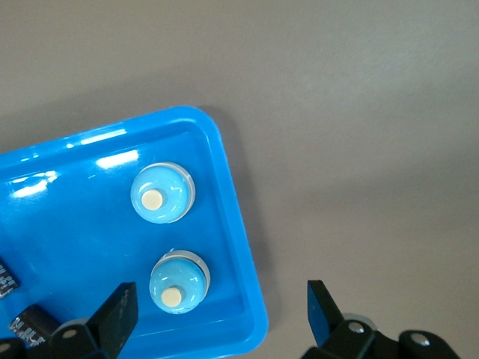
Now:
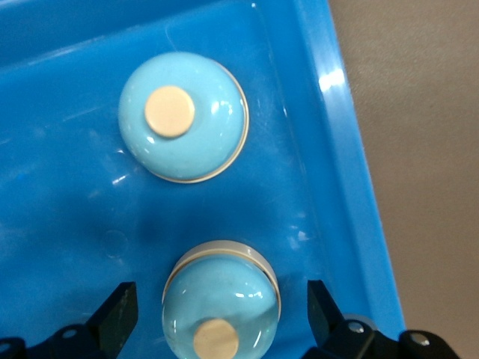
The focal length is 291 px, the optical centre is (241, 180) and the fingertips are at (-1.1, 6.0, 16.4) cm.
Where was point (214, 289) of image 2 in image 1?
[172, 274]
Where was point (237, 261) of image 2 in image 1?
[184, 261]
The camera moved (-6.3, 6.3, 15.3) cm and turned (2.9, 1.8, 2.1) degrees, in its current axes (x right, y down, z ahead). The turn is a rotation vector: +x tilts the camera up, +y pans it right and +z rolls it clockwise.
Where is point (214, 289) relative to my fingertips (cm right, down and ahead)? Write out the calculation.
Same point in image 1: (172, 274)
Lens distortion: small
With the camera's turn undone = (172, 274) rotated by (-2.9, -1.8, -2.1) degrees = (165, 294)
Shift in x = 165 - 214 = -49 px
Pixels from centre = 165 - 241 = -76 px
Depth = (focal length × move right - pixels from centre × move ahead) / shift = (291 × (-6.3) - (-76) × 15.3) / (-49) = (-1833.3 - (-1162.8)) / (-49) = -670.5 / (-49) = 13.7 cm
Right of the camera = (x - centre x) × depth / focal length = (214 - 241) × 13.7 / 291 = -1.3 cm
Down from the camera = (y - centre y) × depth / focal length = (289 - 180) × 13.7 / 291 = 5.1 cm
From the fingertips = (right, down, depth) - fingertips = (-1.3, 5.1, 13.7) - (-1.1, 6.0, 16.4) = (-0.2, -0.9, -2.7) cm
Would the fingertips close on that exact spot? maybe
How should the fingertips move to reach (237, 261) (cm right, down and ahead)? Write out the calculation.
Same point in image 1: (184, 261)
Lens distortion: small
With the camera's turn undone = (184, 261) rotated by (-2.9, -1.8, -2.1) degrees = (177, 280)
Shift in x = 177 - 237 = -60 px
Pixels from centre = 177 - 241 = -64 px
Depth = (focal length × move right - pixels from centre × move ahead) / shift = (291 × (-6.3) - (-64) × 15.3) / (-60) = (-1833.3 - (-979.2)) / (-60) = -854.1 / (-60) = 14.2 cm
Right of the camera = (x - centre x) × depth / focal length = (237 - 241) × 14.2 / 291 = -0.2 cm
Down from the camera = (y - centre y) × depth / focal length = (261 - 180) × 14.2 / 291 = 4.0 cm
From the fingertips = (right, down, depth) - fingertips = (-0.2, 4.0, 14.2) - (-1.1, 6.0, 16.4) = (0.9, -2.0, -2.2) cm
Would the fingertips close on that exact spot? no
